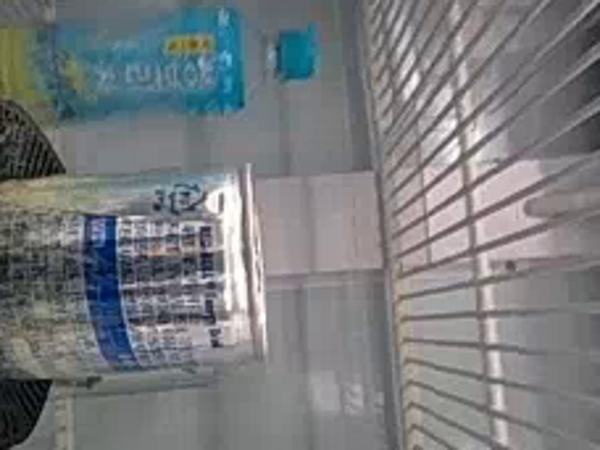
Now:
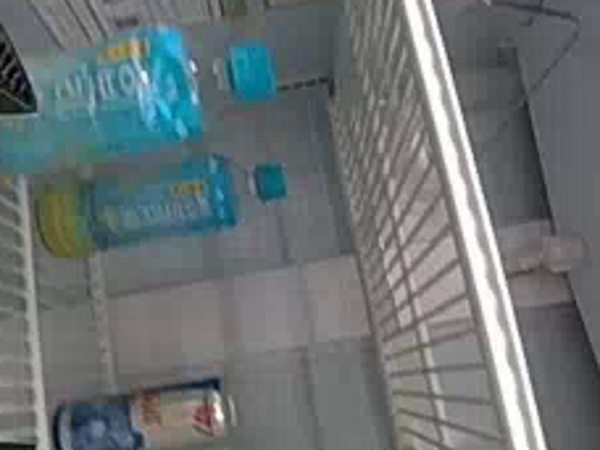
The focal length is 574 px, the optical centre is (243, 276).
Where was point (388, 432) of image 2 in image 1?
[389, 388]
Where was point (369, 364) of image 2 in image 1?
[376, 304]
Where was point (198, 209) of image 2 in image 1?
[198, 74]
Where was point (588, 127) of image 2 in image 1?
out of view
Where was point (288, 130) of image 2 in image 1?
[307, 11]
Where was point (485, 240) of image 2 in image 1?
out of view
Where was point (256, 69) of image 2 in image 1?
out of view
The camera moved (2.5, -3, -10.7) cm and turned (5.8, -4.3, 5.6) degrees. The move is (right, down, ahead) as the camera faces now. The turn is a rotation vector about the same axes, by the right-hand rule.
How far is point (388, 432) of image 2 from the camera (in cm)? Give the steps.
Match in image 1: (389, 388)
Lens distortion: small
Corrected for the turn = (389, 388) rotated by (-5.8, 4.3, -5.6) degrees = (454, 435)
Shift in x = 454 - 388 = 66 px
Pixels from centre = 454 - 243 = 211 px
Depth = (focal length * move right - pixels from centre * move ahead) / shift = (574 * 2.5 - 211 * (-10.7)) / 66 = (1435 - (-2257.7)) / 66 = 3692.7 / 66 = 55.9 cm
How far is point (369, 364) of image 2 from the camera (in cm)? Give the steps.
Match in image 1: (376, 304)
Lens distortion: small
Corrected for the turn = (376, 304) rotated by (-5.8, 4.3, -5.6) degrees = (429, 348)
Shift in x = 429 - 369 = 60 px
Pixels from centre = 429 - 243 = 186 px
Depth = (focal length * move right - pixels from centre * move ahead) / shift = (574 * 2.5 - 186 * (-10.7)) / 60 = (1435 - (-1990.2)) / 60 = 3425.2 / 60 = 57.1 cm
